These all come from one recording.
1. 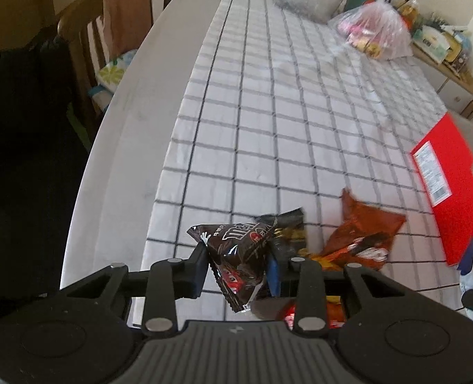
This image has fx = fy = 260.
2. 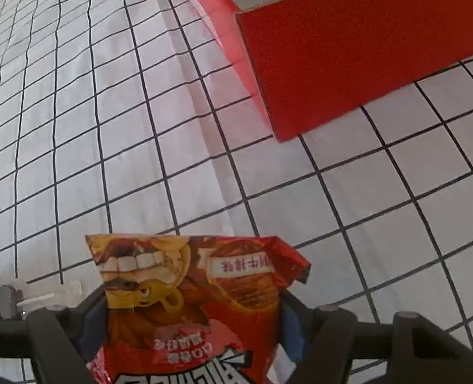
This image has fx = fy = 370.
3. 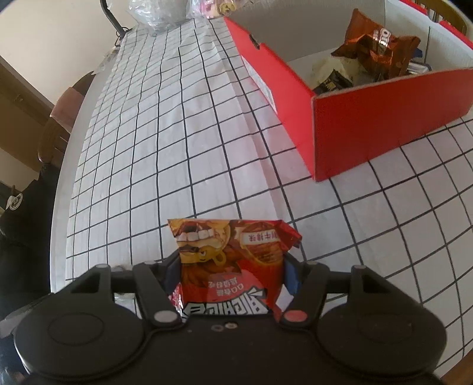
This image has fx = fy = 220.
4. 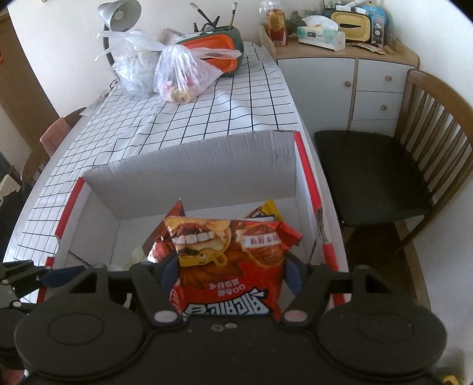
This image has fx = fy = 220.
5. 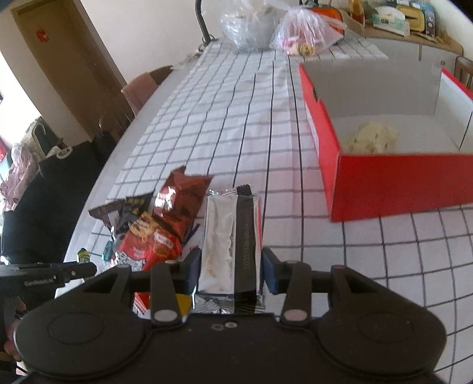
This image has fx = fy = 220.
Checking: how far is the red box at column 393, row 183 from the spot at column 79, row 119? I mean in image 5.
246.7 cm

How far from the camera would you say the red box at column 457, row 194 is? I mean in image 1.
27.0 cm

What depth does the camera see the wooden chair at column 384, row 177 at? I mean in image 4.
62.9 cm

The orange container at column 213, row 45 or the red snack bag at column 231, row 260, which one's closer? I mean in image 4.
the red snack bag

